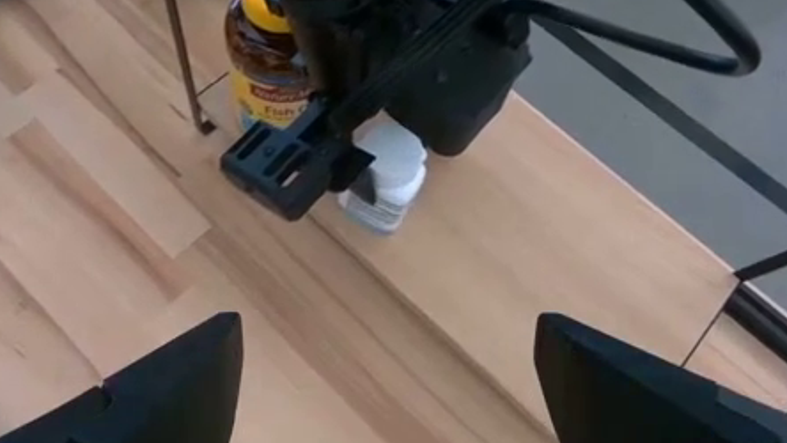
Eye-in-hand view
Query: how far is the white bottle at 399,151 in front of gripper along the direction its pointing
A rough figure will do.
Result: around 10 in
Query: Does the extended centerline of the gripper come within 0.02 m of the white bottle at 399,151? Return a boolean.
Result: false
